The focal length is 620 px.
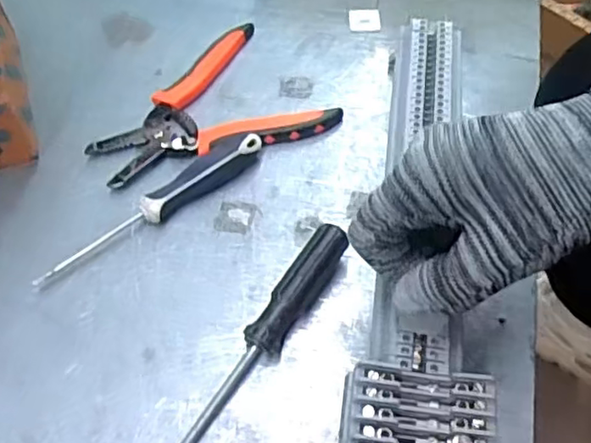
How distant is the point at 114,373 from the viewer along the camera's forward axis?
33.6cm

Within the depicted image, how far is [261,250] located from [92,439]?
139mm

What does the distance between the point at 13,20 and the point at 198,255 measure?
0.271 m

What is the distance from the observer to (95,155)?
1.369 ft

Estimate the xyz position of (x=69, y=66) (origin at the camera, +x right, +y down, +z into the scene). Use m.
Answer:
(-0.174, -0.119, 0.476)

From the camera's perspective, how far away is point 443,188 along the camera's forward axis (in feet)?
0.826

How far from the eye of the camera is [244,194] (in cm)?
40.0

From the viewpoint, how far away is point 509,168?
24.2 cm

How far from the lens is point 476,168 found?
24.7 centimetres

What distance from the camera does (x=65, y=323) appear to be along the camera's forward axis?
13.88 inches

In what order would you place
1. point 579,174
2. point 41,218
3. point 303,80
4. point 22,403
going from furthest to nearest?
point 303,80, point 41,218, point 22,403, point 579,174

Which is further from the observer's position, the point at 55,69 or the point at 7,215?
the point at 55,69

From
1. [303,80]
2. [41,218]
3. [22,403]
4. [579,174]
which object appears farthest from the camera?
[303,80]

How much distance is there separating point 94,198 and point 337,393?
0.199 meters

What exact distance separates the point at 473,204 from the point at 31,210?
0.927 ft

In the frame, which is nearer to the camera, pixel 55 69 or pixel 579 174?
pixel 579 174

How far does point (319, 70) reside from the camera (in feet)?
1.520

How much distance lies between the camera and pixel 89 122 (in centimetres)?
44.3

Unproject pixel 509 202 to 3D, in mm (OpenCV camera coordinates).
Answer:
(84, -7, 242)

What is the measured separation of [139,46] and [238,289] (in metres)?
0.233

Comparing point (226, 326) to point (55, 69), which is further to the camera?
point (55, 69)

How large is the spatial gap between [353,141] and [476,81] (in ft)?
0.350

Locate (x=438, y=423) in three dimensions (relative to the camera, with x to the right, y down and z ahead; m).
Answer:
(0.064, 0.090, 0.276)
